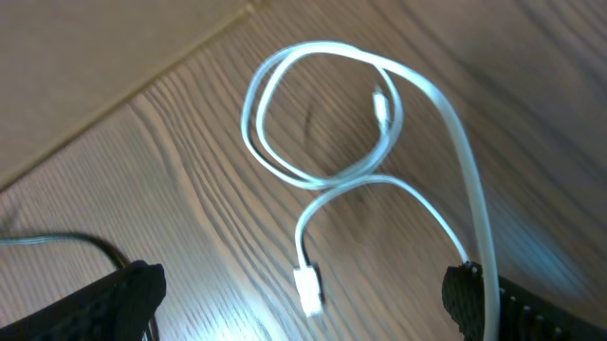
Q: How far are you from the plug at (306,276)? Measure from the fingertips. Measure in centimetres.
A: approximately 11.7 centimetres
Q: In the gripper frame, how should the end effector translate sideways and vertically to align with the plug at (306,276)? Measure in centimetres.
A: right 0.1 centimetres, down 8.2 centimetres
